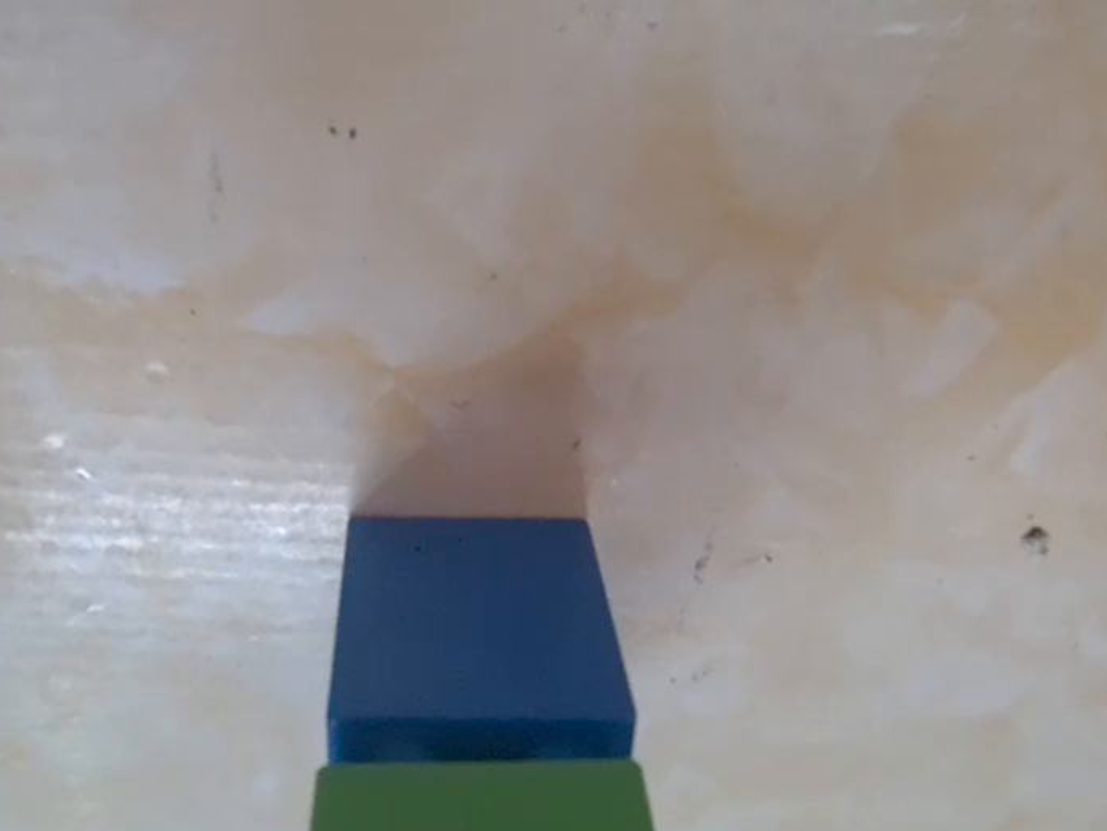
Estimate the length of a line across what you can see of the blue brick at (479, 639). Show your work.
Actual size ≈ 3.0 cm
Edge pixels: (336, 639), (616, 639)
Size in pixels = 616 − 336 = 280 px
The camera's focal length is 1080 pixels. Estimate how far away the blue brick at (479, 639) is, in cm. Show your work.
Depth = focal length × actual size ÷ size in pixels = 1080 × 3.0 ÷ 280 = 11.6 cm
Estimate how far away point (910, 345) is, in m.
0.14
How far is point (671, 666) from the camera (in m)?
0.16
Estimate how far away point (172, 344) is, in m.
0.13
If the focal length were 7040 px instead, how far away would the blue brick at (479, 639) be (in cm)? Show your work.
Depth = focal length × actual size ÷ size in pixels = 7040 × 3.0 ÷ 280 = 75.4 cm
